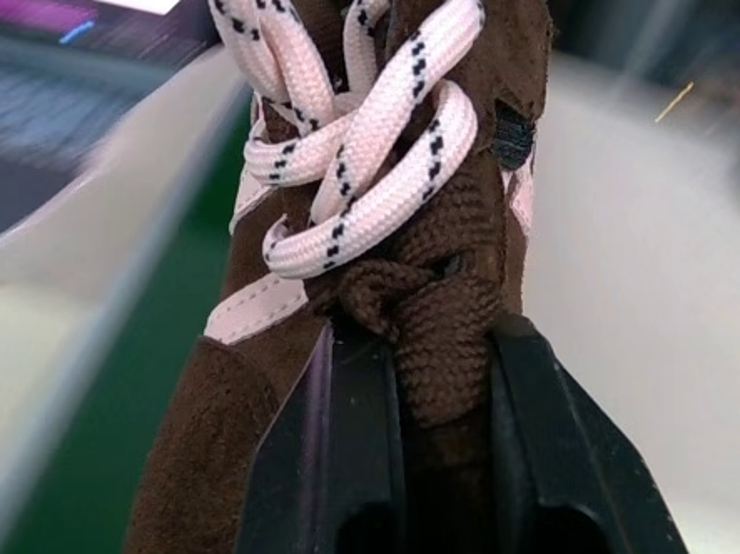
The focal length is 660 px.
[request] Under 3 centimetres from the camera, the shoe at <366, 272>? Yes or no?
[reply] No
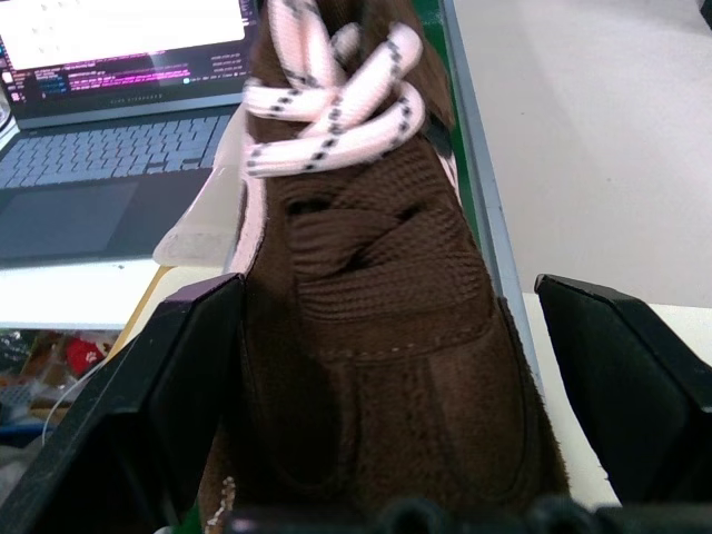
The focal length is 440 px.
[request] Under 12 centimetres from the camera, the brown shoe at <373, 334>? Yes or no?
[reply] Yes
